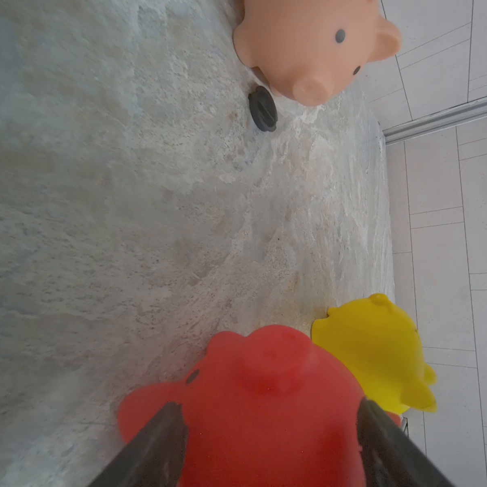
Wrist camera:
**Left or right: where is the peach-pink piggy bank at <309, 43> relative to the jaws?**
Right

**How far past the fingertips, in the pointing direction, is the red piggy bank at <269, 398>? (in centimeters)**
~0.6 cm

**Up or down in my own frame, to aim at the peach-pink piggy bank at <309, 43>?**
Up

